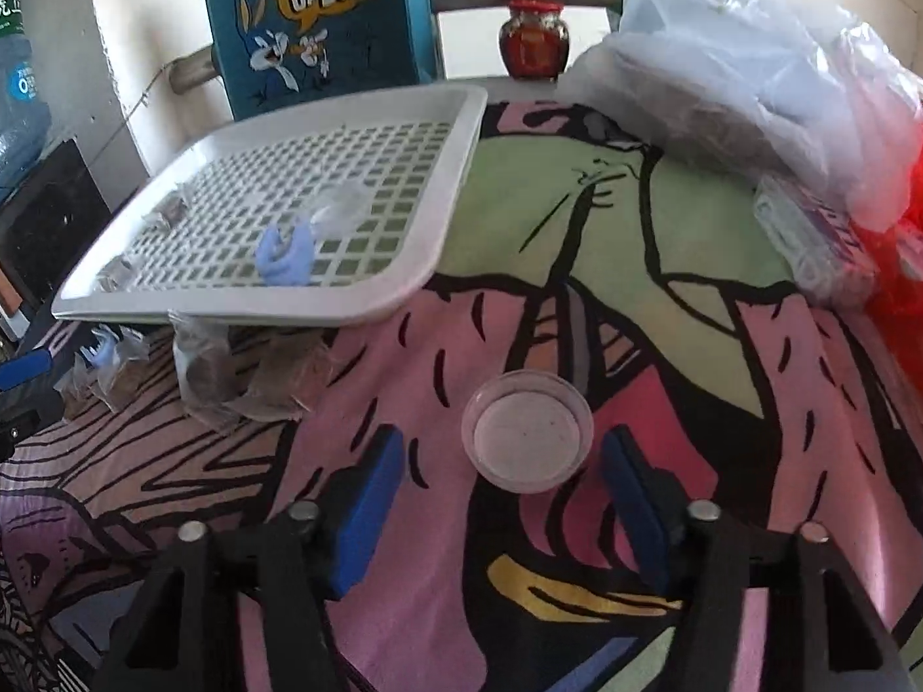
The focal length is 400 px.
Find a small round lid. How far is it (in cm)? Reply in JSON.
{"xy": [528, 423], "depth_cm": 13.2}
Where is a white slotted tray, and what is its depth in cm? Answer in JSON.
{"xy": [408, 142], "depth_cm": 26.6}
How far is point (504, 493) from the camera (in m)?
0.12
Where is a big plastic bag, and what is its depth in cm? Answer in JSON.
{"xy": [728, 54], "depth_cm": 21.9}
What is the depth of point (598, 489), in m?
0.12
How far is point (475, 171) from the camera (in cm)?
24.7
